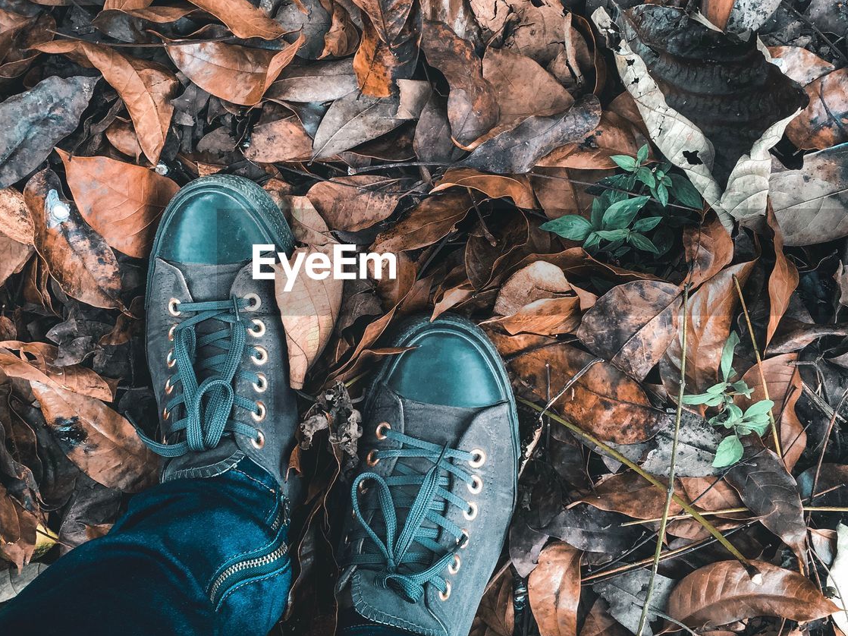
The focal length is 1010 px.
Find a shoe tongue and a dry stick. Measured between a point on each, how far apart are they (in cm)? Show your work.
Shoe tongue: pixel (206, 293), depth ≈ 72.2 cm
Dry stick: pixel (642, 474), depth ≈ 67.2 cm
Difference in the image plane ≈ 32.0 cm
Depth difference = 72.2 - 67.2 = 5.0 cm
Total distance = sqrt(difference in the image plane^2 + depth difference^2) = sqrt(32.0^2 + 5.0^2) = 32.4 cm
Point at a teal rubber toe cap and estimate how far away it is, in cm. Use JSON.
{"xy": [220, 223], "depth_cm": 70.3}
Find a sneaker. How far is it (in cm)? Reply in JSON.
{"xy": [431, 481], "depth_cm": 69.3}
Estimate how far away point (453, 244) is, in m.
0.69
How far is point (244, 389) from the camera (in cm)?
70.5
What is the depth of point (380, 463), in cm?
71.0
